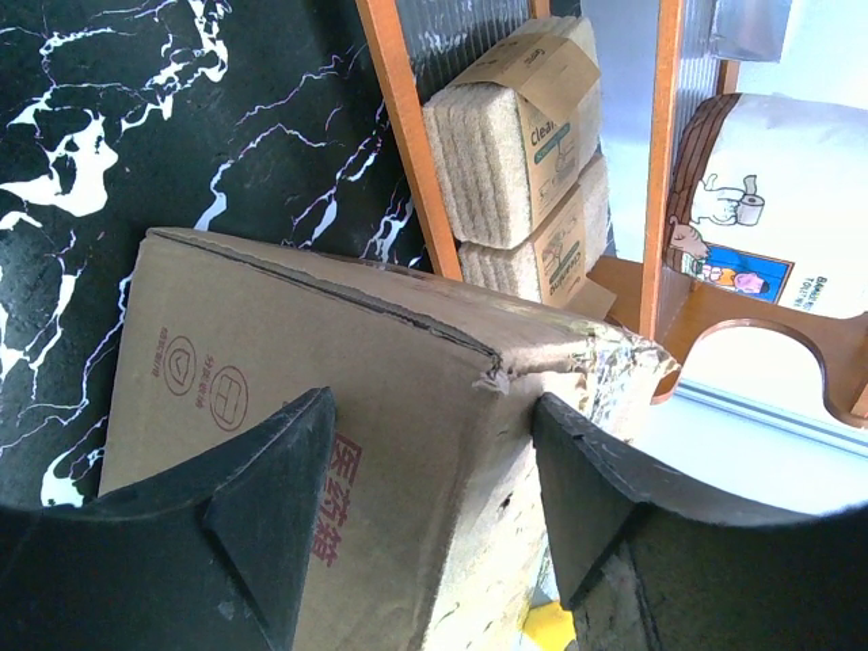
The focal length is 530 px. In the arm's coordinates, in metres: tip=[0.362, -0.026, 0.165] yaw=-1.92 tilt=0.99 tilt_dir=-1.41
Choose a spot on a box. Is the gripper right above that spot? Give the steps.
Box: pixel (436, 365)
Spot straight below the gripper: (429, 398)
Gap right in the picture ≈ -0.007 m
Gap up in the picture ≈ 0.017 m
Picture right, in the arm's axes = (cos(yaw), sin(yaw)) = (cos(-1.92), sin(-1.92)) = (-0.342, -0.940)
Picture up, in the arm's axes = (-sin(yaw), cos(yaw)) = (0.940, -0.342)
Move = gap right * picture right + gap up * picture up = -0.007 * (-0.342, -0.940) + 0.017 * (0.940, -0.342) = (0.018, 0.001) m
New position = tip + move = (0.362, -0.026) + (0.018, 0.001) = (0.380, -0.025) m
Distance to move = sqrt(0.018^2 + 0.001^2) = 0.018 m
Lined up (within 0.02 m)? 0.018 < 0.02, so yes
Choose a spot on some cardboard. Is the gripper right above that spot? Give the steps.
Cardboard: pixel (547, 68)
Spot straight below the gripper: (429, 398)
Gap right in the picture ≈ 0.223 m
Gap up in the picture ≈ 0.090 m
Picture right, in the arm's axes = (cos(yaw), sin(yaw)) = (cos(-1.92), sin(-1.92)) = (-0.342, -0.940)
Picture up, in the arm's axes = (-sin(yaw), cos(yaw)) = (0.940, -0.342)
Move = gap right * picture right + gap up * picture up = 0.223 * (-0.342, -0.940) + 0.090 * (0.940, -0.342) = (0.008, -0.240) m
New position = tip + move = (0.362, -0.026) + (0.008, -0.240) = (0.370, -0.266) m
Distance to move = sqrt(0.008^2 + (-0.240)^2) = 0.240 m
Lined up (within 0.02 m)? 0.240 >= 0.02, so no
